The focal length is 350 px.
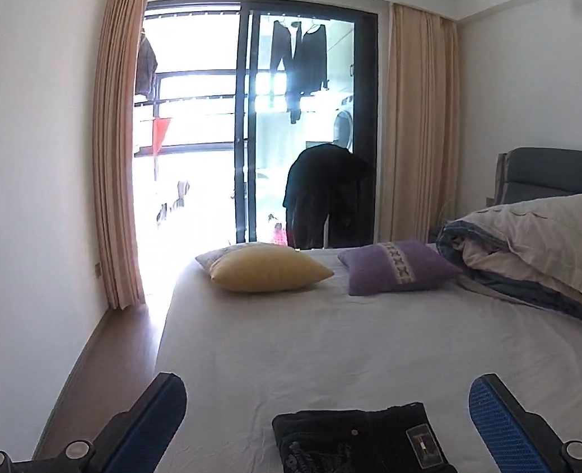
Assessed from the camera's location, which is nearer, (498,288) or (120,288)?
(498,288)

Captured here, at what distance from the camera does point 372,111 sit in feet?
9.796

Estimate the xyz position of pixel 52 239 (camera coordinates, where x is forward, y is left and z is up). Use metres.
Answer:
(1.435, 1.198, 0.024)

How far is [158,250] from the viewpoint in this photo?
2909 mm

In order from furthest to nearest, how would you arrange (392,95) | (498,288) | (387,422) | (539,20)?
(392,95)
(539,20)
(498,288)
(387,422)

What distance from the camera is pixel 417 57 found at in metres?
2.608

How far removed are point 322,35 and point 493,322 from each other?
2885mm

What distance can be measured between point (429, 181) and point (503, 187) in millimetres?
793

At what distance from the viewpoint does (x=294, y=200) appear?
2445 millimetres

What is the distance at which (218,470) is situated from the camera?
0.411 m

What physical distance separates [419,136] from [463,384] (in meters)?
2.614

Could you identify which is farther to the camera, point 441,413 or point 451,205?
point 451,205

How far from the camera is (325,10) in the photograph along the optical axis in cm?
260.3

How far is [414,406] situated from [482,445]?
144 millimetres

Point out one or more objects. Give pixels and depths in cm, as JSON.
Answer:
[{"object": "folded pants", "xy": [371, 468], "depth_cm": 38.7}]

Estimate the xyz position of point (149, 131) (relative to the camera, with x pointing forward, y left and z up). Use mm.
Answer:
(2808, 1268, 952)

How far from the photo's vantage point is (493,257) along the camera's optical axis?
1.165 meters

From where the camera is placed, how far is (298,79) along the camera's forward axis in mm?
2917
